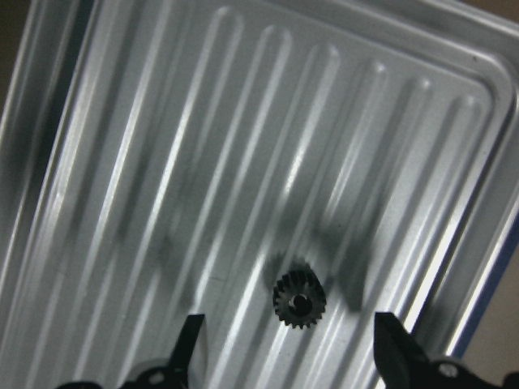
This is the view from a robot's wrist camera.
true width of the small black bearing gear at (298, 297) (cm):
2.1
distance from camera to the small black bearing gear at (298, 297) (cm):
15.6
